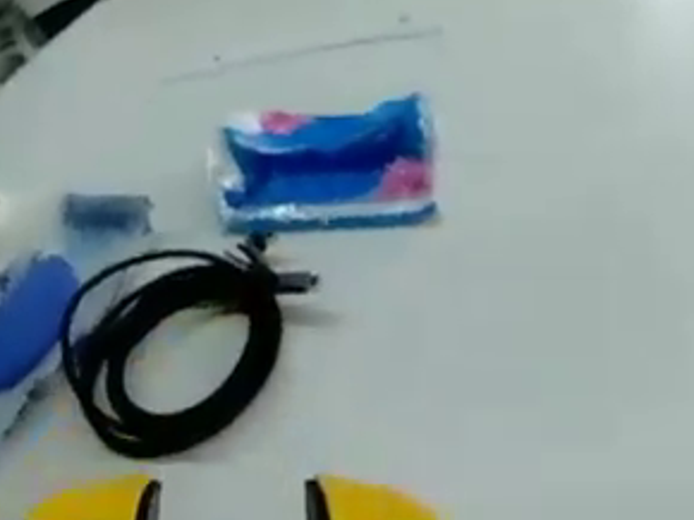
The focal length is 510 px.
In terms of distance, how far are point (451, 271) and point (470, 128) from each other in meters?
0.118

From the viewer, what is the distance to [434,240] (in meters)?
0.254

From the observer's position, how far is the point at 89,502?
82 millimetres

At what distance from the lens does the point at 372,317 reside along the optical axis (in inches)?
9.09

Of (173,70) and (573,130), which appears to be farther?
(173,70)

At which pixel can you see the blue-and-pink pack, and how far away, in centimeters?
[329,164], 28.9 centimeters

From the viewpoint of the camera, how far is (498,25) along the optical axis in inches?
15.97

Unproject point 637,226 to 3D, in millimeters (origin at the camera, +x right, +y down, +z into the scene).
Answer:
(152, -15, 231)

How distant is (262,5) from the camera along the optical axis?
58.7cm

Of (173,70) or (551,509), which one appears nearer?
(551,509)

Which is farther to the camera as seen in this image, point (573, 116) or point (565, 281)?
point (573, 116)

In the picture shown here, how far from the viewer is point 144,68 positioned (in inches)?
20.94

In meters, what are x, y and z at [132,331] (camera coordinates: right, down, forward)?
(-0.105, 0.037, 0.234)

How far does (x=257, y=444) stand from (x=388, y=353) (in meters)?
0.067

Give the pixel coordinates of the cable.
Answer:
(173,346)

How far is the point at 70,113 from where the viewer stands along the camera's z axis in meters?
0.498

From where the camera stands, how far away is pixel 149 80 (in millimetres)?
501

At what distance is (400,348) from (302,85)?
26.5cm

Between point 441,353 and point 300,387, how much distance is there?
0.202 feet
